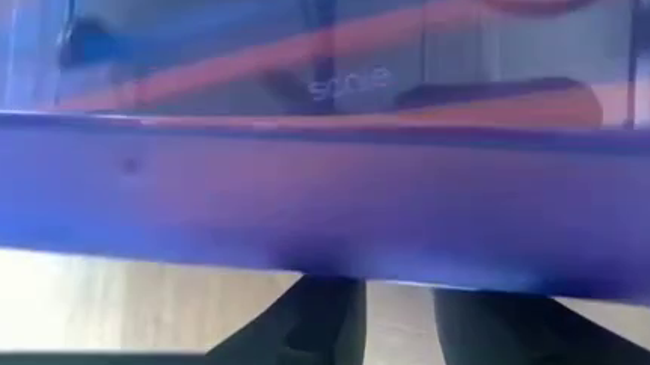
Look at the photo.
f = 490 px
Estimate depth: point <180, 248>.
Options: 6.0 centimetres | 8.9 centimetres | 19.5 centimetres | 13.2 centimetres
8.9 centimetres

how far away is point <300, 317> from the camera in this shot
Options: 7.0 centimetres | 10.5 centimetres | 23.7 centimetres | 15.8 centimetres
7.0 centimetres

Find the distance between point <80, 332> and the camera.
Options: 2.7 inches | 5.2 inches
5.2 inches

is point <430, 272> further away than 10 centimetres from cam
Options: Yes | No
No

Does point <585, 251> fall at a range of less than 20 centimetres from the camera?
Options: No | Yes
Yes

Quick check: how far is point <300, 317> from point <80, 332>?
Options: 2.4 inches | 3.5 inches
3.5 inches

